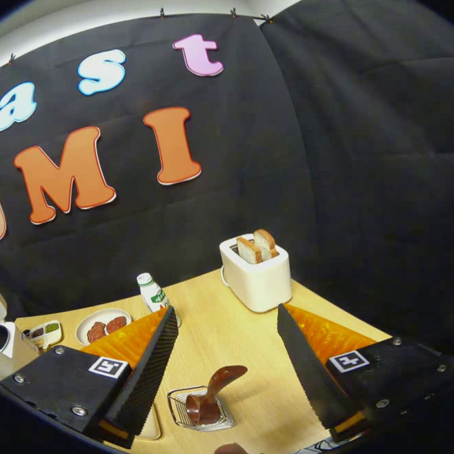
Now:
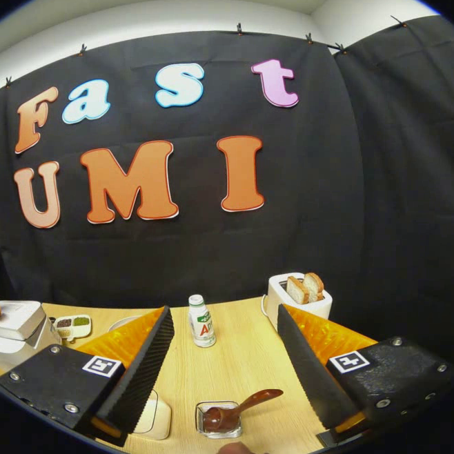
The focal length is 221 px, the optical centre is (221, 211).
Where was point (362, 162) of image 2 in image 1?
[298, 119]
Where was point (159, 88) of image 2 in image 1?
[81, 79]
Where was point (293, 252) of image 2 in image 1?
[241, 214]
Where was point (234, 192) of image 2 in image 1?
[169, 164]
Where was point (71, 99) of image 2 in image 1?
[1, 107]
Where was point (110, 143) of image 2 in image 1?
[39, 141]
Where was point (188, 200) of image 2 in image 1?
[123, 181]
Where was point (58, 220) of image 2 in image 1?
[6, 229]
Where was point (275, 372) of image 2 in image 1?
[250, 346]
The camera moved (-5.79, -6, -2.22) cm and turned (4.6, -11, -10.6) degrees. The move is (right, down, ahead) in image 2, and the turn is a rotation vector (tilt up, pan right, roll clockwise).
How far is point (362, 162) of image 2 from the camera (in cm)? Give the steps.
In image 1: (298, 119)
Lens distortion: too large to triangulate
Depth by eye ≈ 80.6 cm
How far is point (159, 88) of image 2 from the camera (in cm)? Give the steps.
In image 1: (81, 79)
Lens distortion: too large to triangulate
Depth by eye ≈ 68.7 cm
